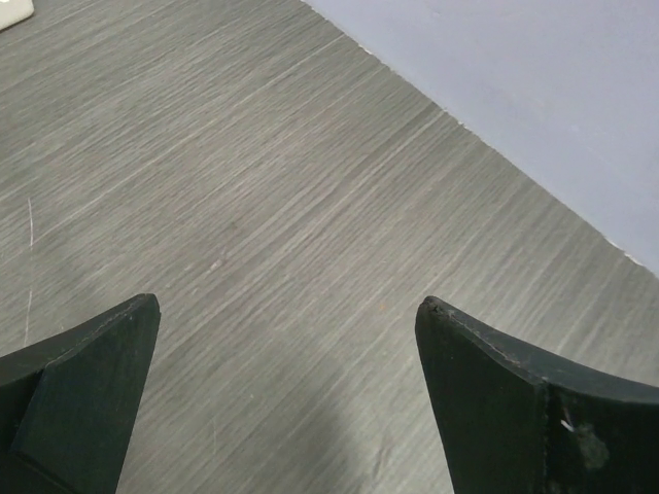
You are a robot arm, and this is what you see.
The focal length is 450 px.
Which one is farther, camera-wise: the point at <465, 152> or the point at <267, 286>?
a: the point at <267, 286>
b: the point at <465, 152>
b
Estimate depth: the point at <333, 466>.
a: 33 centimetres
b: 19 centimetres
b
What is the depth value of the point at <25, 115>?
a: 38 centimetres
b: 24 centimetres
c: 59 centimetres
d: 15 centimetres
b
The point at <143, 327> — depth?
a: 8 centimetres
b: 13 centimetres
b
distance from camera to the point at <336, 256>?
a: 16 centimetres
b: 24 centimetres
b
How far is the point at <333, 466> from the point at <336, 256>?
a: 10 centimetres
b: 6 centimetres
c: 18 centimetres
a
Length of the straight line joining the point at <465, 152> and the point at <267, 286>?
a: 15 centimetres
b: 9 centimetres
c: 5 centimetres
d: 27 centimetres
a
